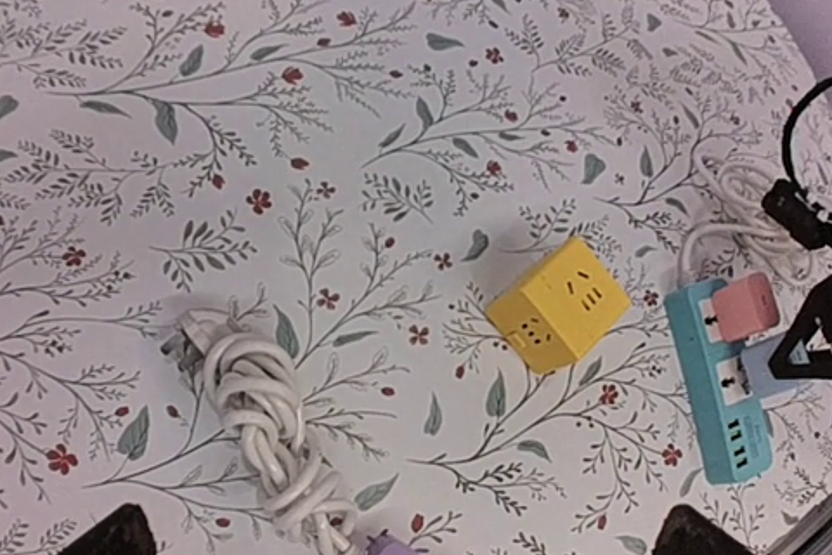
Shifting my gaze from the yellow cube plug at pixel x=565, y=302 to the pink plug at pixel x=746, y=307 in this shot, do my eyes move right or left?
right

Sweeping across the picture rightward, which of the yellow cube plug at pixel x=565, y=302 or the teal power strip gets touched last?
the teal power strip

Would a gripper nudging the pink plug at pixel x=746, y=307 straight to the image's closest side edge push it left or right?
right

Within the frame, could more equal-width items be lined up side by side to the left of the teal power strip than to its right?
yes

